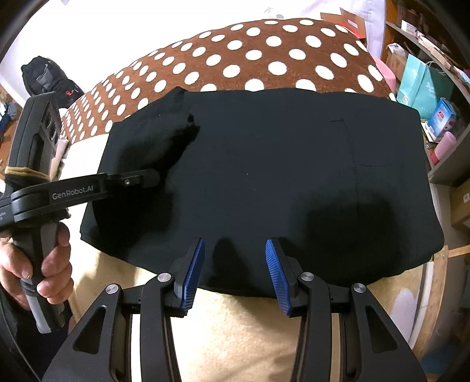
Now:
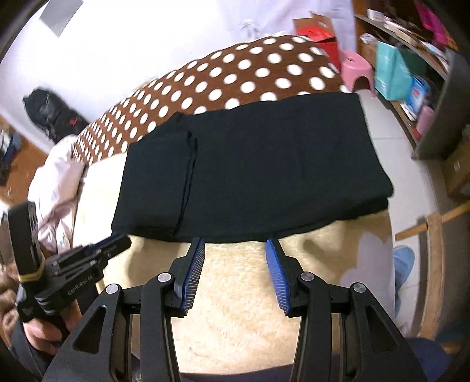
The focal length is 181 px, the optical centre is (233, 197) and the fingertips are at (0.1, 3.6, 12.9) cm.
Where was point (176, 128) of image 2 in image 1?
[173, 107]
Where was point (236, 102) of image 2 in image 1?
[260, 85]
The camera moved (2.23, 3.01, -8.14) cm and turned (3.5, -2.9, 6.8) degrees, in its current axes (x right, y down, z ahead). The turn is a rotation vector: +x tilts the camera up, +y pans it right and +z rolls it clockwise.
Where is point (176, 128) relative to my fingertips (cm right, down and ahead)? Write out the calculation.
Same point in image 1: (173, 107)
Lens distortion: too large to triangulate
Estimated depth: about 29.5 cm
Right of the camera: about -10.0 cm
Down from the camera: about -12.2 cm
From the fingertips = (right, down, depth) - fingertips = (-10.0, -12.2, 29.5) - (0.1, 3.6, 12.9) = (-10.1, -15.8, 16.6) cm
Is that point where the fingertips would close? no
